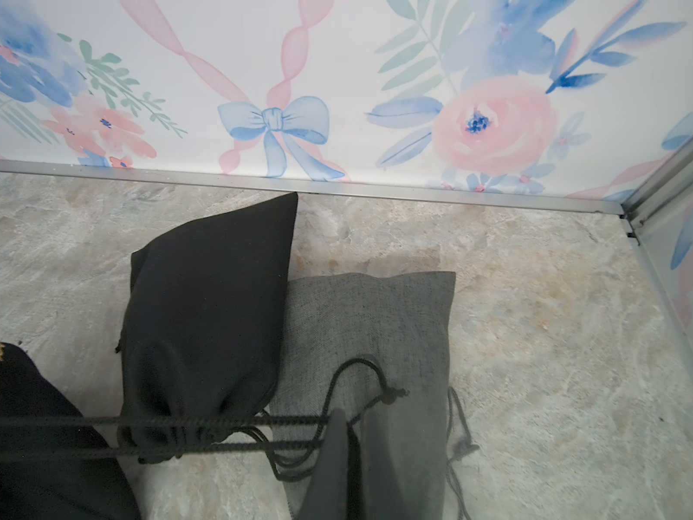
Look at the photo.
Operator: Find the true width of the black drawstring pouch seen at 204,313.
Robot: ~0.135 meters
Operator: Where along the depth axis is the grey cloth pouch seen at 351,315, counting from the camera?
Robot: ~0.257 meters
